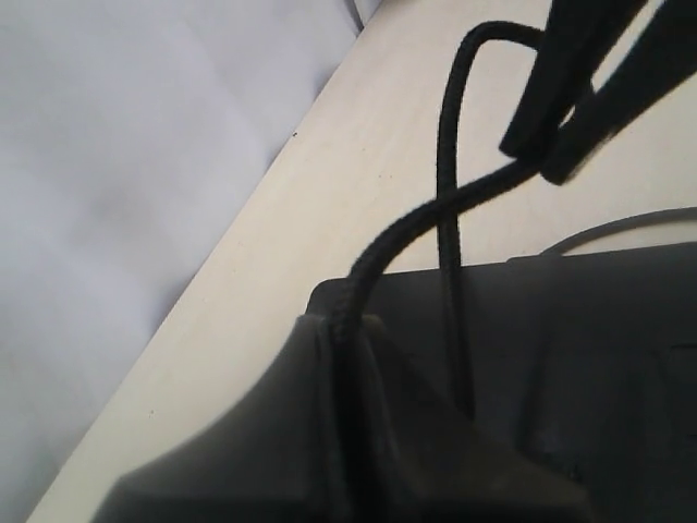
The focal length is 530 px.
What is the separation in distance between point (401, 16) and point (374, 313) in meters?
0.634

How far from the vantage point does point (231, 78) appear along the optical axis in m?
0.611

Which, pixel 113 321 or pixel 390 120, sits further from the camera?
pixel 390 120

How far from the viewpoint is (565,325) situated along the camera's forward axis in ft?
0.829

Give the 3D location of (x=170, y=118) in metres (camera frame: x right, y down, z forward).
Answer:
(-0.176, -0.119, 0.538)

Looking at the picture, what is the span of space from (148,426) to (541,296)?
319mm

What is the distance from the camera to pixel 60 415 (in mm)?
443

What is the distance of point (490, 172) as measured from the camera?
0.462 m

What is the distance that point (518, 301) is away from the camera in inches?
10.76

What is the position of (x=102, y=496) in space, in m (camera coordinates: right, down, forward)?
(-0.176, 0.188, 0.392)

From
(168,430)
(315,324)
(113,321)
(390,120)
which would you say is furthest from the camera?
(390,120)

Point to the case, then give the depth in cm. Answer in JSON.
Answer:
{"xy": [599, 361], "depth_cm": 23.4}

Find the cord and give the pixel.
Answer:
(441, 208)

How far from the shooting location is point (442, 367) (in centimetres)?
26.4

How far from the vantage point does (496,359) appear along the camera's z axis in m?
0.255

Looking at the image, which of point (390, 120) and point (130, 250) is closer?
point (130, 250)

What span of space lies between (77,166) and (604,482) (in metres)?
0.439

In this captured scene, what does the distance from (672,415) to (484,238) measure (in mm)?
215

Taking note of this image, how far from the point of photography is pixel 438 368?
26.5 cm
